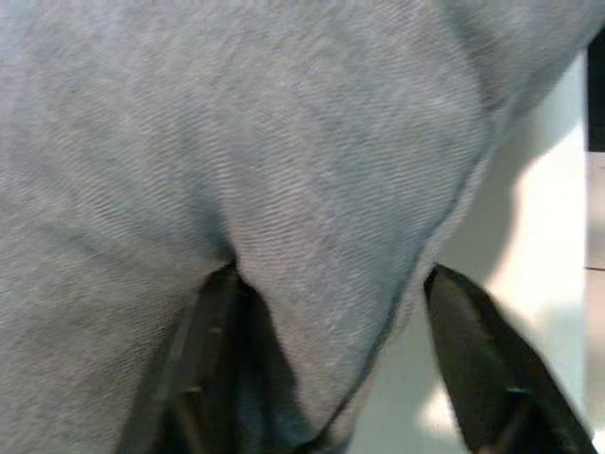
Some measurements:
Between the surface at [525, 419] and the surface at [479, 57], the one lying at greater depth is the surface at [479, 57].
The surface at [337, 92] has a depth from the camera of 80 mm.
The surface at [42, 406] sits 85 mm from the camera.
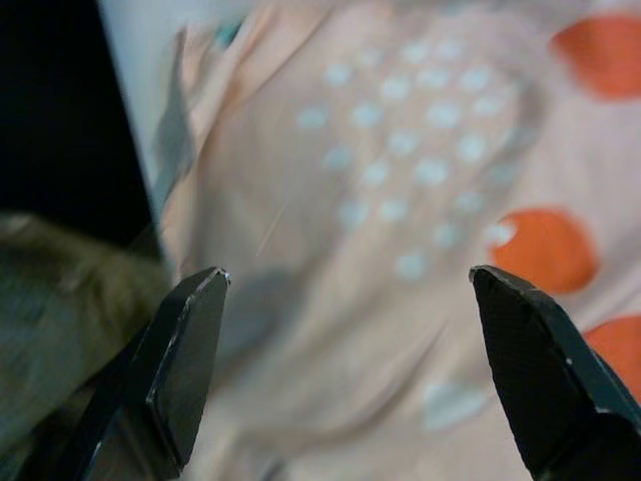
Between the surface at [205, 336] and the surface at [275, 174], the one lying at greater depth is the surface at [275, 174].
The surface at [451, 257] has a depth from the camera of 200 mm.
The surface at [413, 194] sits 209 mm from the camera.
